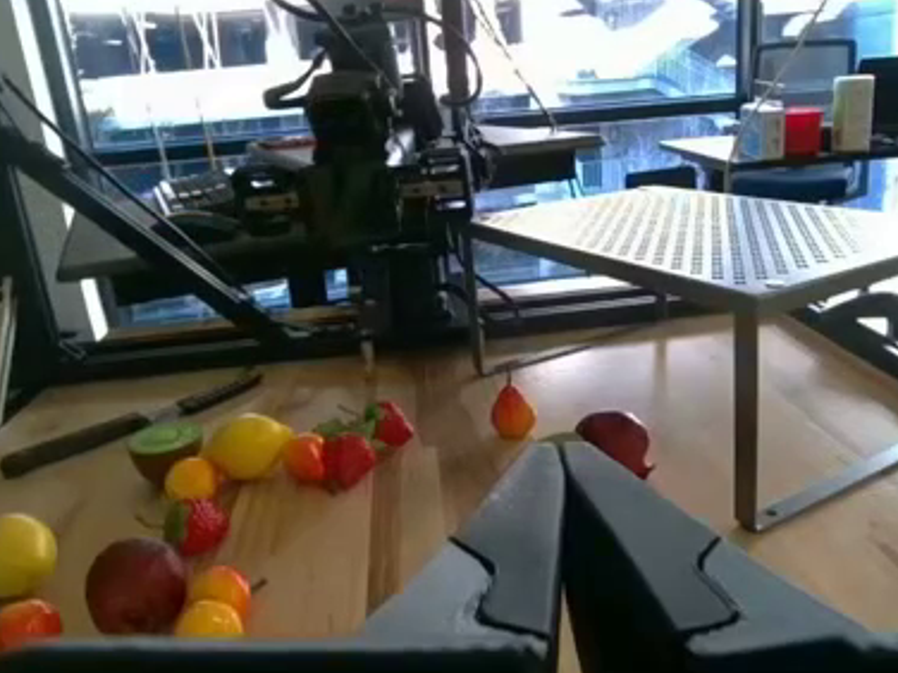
To separate the red strawberry at column 197, row 528 from the gripper, is it good advice to move the red strawberry at column 197, row 528 toward the camera image's right? No
To set a sponge in the same half of the image as the part of the perforated metal stand at column 753, row 256, should the robot put it in the left or right half? Right
